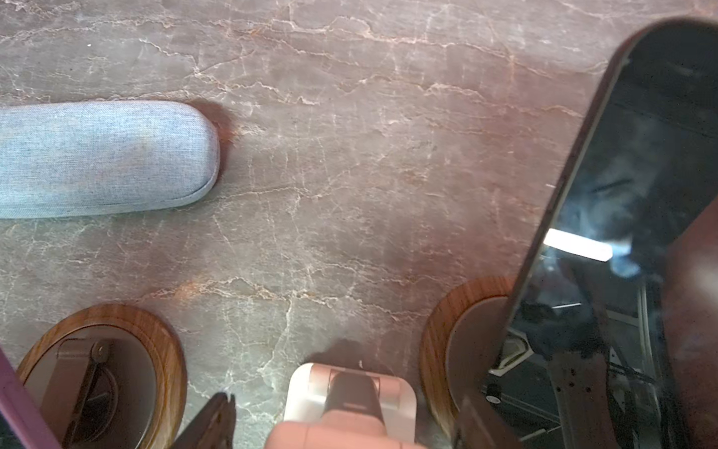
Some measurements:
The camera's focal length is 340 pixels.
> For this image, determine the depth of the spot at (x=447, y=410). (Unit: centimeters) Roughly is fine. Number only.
18
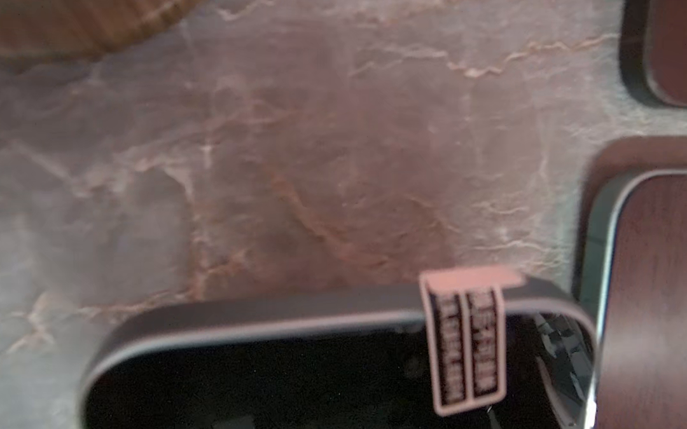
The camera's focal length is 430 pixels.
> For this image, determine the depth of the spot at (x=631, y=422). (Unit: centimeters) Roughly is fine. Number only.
11
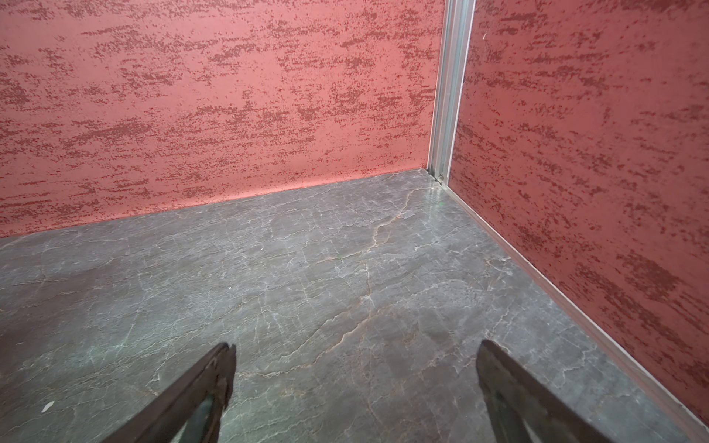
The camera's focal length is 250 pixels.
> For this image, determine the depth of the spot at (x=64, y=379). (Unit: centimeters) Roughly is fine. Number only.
21
